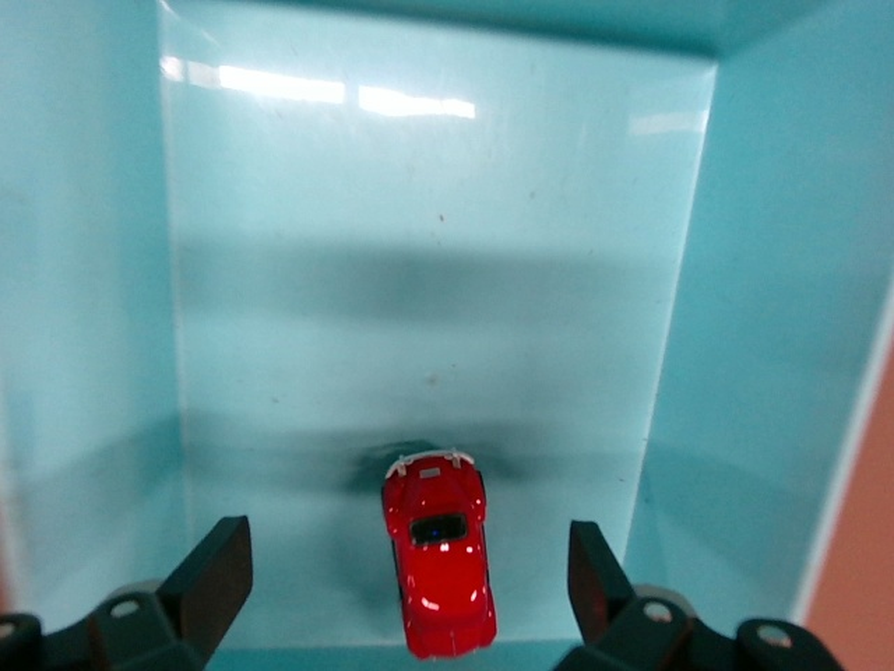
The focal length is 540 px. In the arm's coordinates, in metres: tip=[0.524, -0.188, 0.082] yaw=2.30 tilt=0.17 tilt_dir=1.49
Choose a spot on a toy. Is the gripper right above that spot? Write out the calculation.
Toy: at (433, 489)
Spot straight below the gripper: (401, 424)
Gap right in the picture ≈ 0.011 m
Gap up in the picture ≈ -0.021 m
Picture right, in the arm's axes = (cos(yaw), sin(yaw)) = (cos(2.30), sin(2.30)) = (-0.666, 0.746)
Picture up, in the arm's axes = (-sin(yaw), cos(yaw)) = (-0.746, -0.666)
Move = gap right × picture right + gap up × picture up = 0.011 × (-0.666, 0.746) + (-0.021) × (-0.746, -0.666) = (0.008, 0.022) m
Target = tip + move = (0.524, -0.188) + (0.008, 0.022) = (0.532, -0.166) m
Length of the move = √(0.008² + 0.022²) = 0.023 m
Lined up (within 0.02 m)? 0.023 ≥ 0.02, so no
